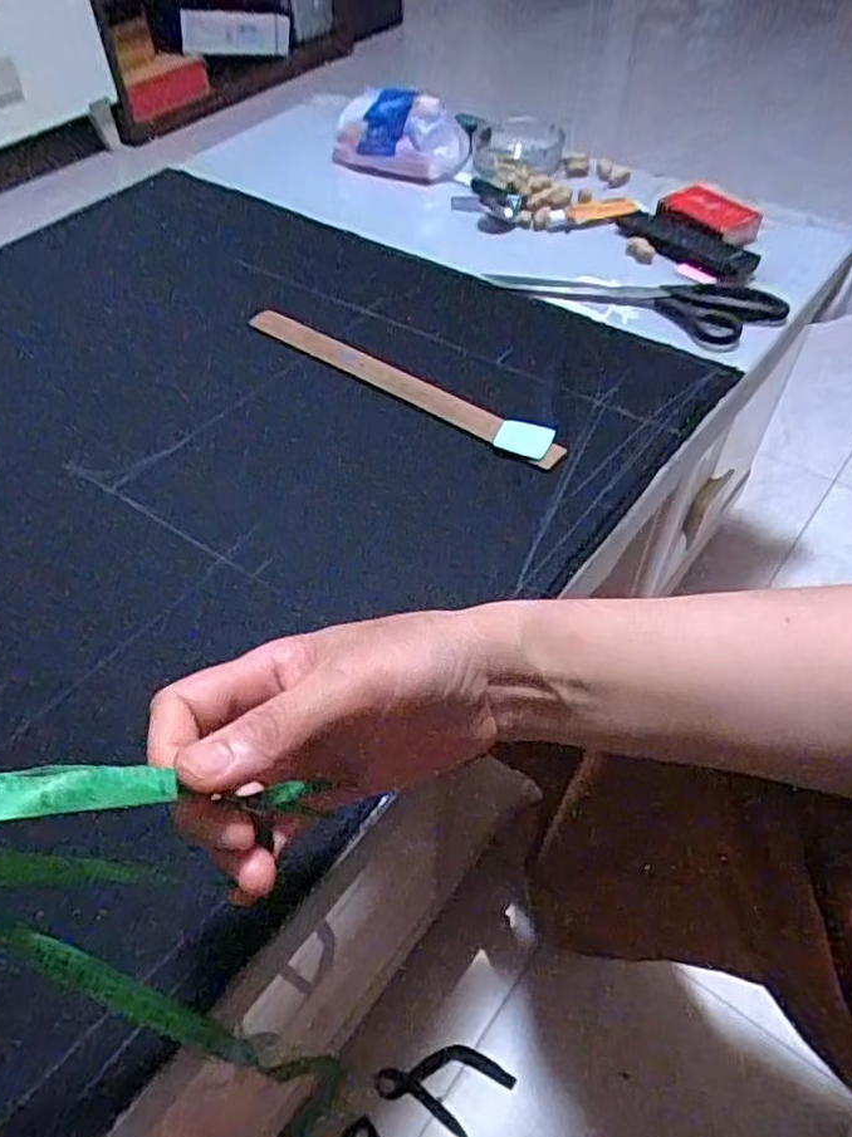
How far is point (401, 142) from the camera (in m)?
0.76
